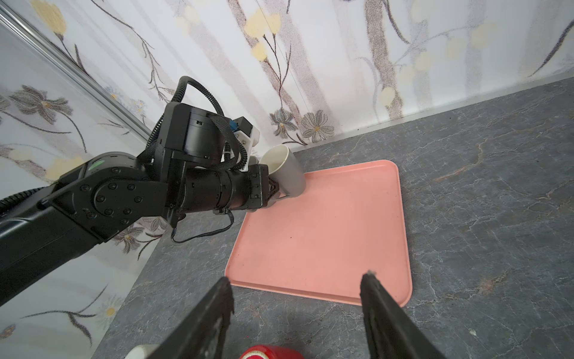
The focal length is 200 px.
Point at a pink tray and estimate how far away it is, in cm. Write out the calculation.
Location: (309, 243)
Endpoints: (231, 252), (405, 231)
Size in the image = √((405 - 231)² + (252 - 231)²) = 175 px
Actual size ≈ 38.3 cm
Distance = focal length · actual size / size in the image = 200 · 38.3 / 175 = 43.8 cm
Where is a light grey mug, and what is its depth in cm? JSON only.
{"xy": [285, 170], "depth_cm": 42.4}
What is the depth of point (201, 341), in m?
0.063
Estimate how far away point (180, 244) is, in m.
0.632
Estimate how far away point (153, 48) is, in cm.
53.7
